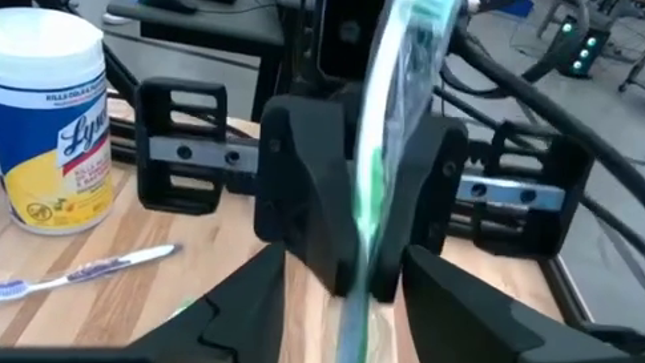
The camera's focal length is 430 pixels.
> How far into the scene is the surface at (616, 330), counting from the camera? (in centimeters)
50.3 cm.
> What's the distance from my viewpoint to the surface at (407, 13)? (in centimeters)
The camera is 11.7 cm from the surface at (407, 13).
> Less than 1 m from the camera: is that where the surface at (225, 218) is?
yes
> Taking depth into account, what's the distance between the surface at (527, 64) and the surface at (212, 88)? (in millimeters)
My estimate is 4748 mm.
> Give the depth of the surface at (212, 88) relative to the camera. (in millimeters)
Estimated at 176 mm.
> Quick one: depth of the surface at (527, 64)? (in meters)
Maybe 4.315 m.
